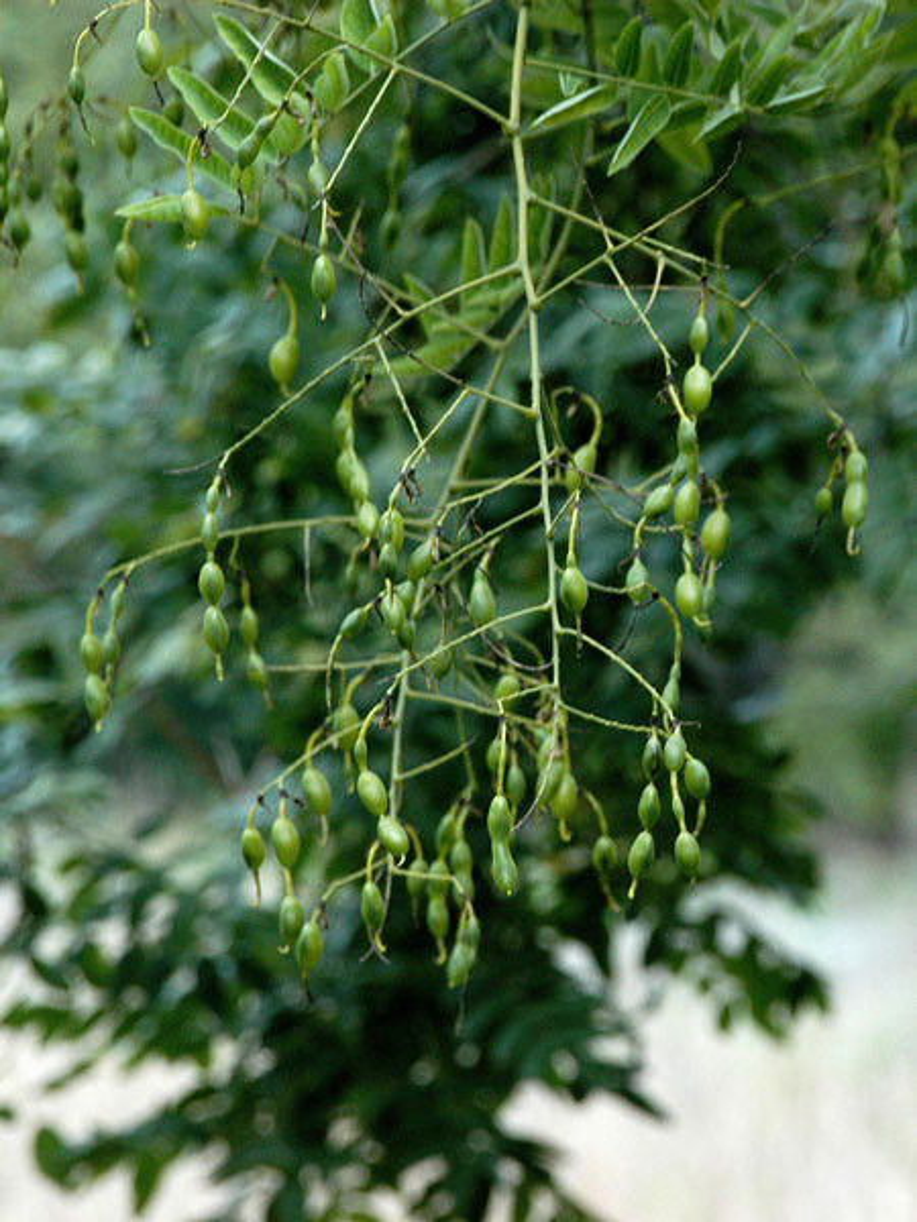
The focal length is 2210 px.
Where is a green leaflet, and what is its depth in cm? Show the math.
Pixel: (184, 147)
Endpoints: (131, 110), (249, 190)
Apparent size = √((249 − 131)² + (190 − 110)²) = 143 px
Physical size ≈ 3.9 cm
Distance from the camera = focal length × physical size ÷ apparent size = 2210 × 3.9 ÷ 143 = 60.3 cm
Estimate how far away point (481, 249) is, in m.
0.688
